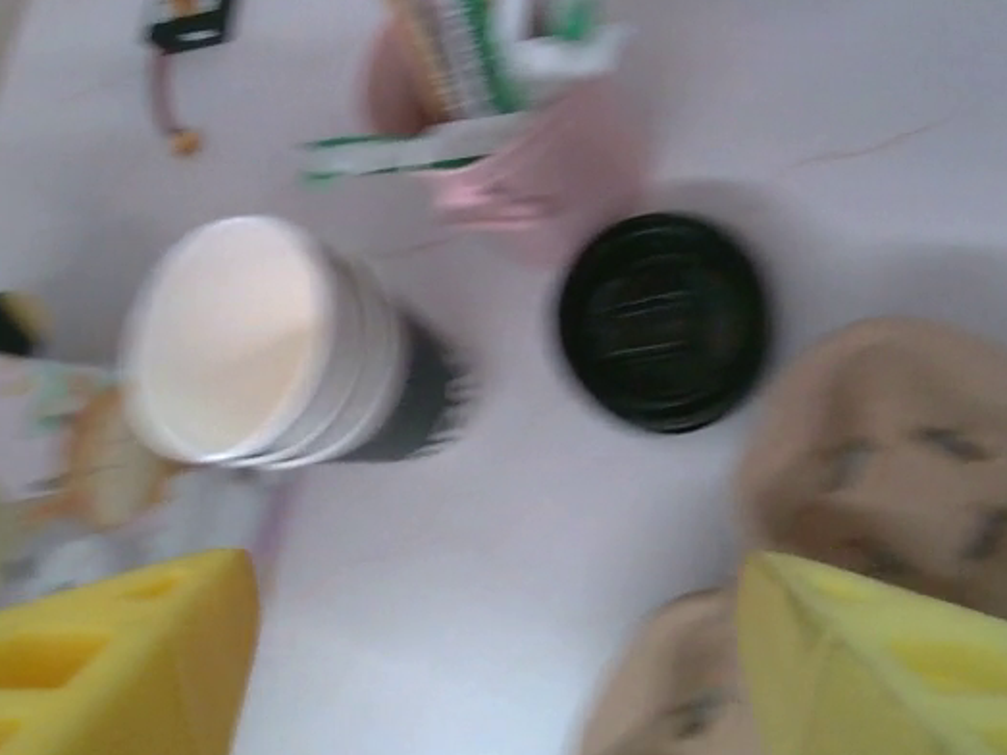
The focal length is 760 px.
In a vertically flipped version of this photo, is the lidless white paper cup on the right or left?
left
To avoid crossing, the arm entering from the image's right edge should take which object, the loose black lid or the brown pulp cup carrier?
the brown pulp cup carrier
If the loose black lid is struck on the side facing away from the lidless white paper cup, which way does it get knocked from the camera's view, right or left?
left
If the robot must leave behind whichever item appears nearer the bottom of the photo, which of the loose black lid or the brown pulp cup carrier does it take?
the loose black lid
